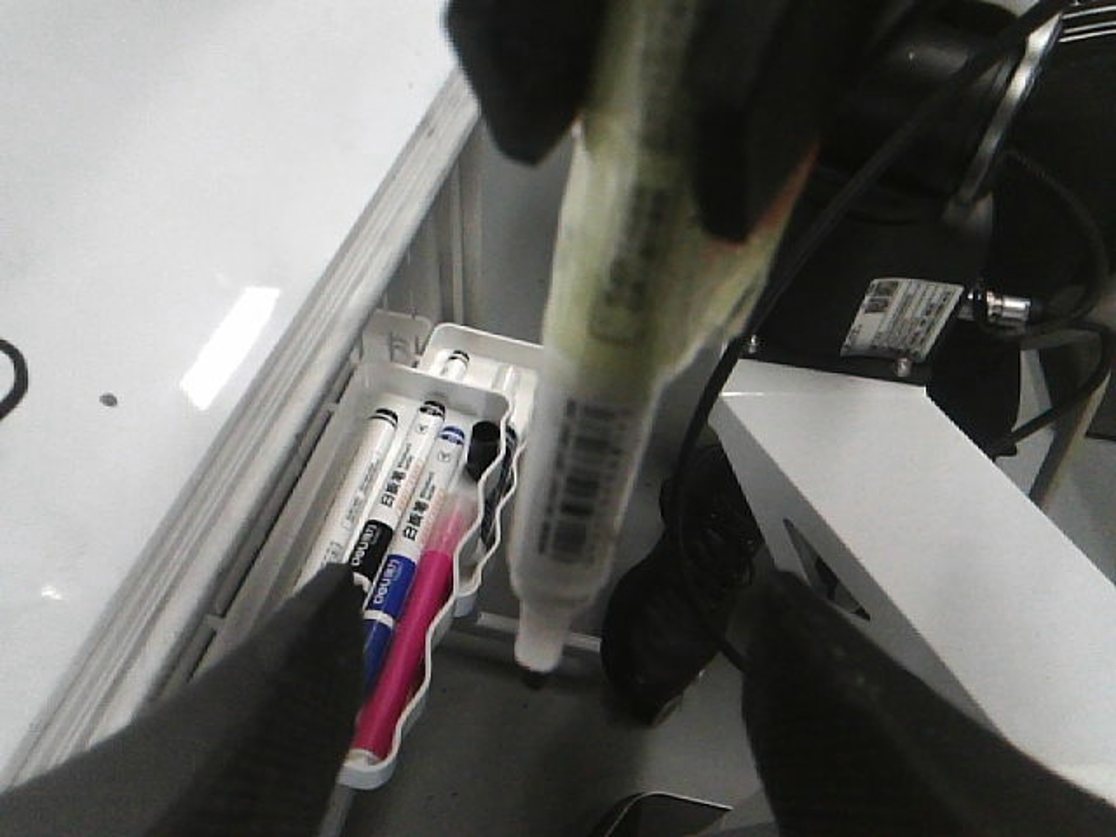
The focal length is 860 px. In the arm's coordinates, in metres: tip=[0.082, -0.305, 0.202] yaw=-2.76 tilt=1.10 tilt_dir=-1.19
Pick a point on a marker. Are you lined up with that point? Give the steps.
Marker: pixel (381, 714)
Spot straight below the gripper: (555, 627)
Offset right in the image ≈ -0.057 m
Offset up in the image ≈ 0.080 m, after correcting for the viewing angle (in raw pixels, the point is below the landing spot)
Image right, in the arm's axes = (cos(yaw), sin(yaw)) = (cos(-2.76), sin(-2.76)) = (-0.928, -0.372)
Image up, in the arm's axes = (-sin(yaw), cos(yaw)) = (0.372, -0.928)
Move = offset right × image right + offset up × image up = -0.057 × (-0.928, -0.372) + 0.080 × (0.372, -0.928) = (0.083, -0.053) m
New position = tip + move = (0.082, -0.305) + (0.083, -0.053) = (0.165, -0.358) m
Distance to move = √(0.083² + (-0.053)²) = 0.098 m
Lined up (within 0.02 m)? 0.098 ≥ 0.02, so no
